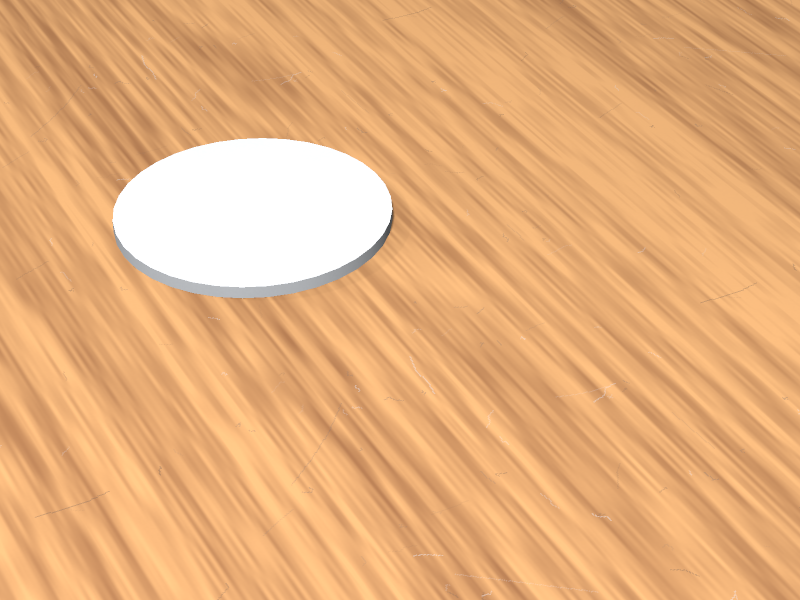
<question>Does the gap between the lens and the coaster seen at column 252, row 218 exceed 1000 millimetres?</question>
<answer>no</answer>
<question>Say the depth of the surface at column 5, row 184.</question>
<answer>Along the camera's viewing axis, the surface at column 5, row 184 is 696 millimetres out.</answer>
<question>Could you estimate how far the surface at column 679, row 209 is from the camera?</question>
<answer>Along the camera's viewing axis, the surface at column 679, row 209 is 679 millimetres out.</answer>
